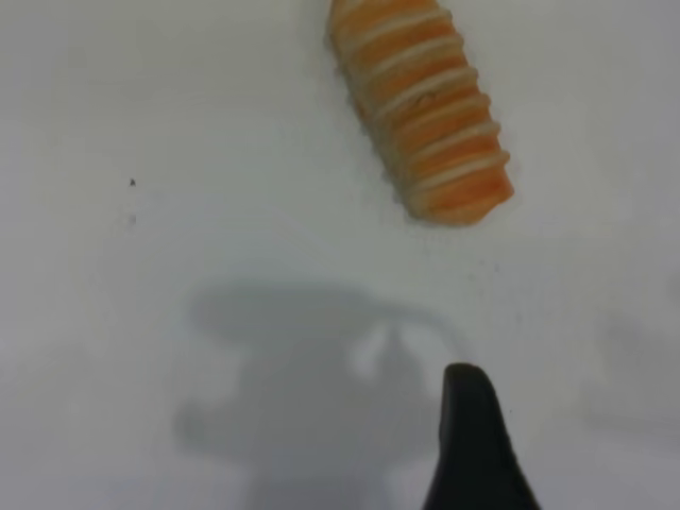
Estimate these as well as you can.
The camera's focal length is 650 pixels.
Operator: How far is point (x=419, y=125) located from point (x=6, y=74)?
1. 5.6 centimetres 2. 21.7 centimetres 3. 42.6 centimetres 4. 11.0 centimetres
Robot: 2.
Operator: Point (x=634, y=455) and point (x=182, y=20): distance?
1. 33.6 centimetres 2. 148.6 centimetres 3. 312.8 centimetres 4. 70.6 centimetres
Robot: 1.
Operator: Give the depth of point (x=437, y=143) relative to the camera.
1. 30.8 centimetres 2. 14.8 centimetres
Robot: 1.
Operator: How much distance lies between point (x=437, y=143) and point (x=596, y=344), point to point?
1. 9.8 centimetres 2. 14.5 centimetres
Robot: 2.
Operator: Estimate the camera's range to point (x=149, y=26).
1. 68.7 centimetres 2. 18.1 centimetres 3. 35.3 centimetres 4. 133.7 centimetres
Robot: 3.
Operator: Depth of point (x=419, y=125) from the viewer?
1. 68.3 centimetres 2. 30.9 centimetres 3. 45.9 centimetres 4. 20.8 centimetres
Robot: 2.
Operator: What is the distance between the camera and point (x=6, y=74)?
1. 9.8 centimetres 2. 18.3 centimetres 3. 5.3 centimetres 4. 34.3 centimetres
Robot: 4.
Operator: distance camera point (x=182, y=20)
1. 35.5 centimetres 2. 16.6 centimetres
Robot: 1.
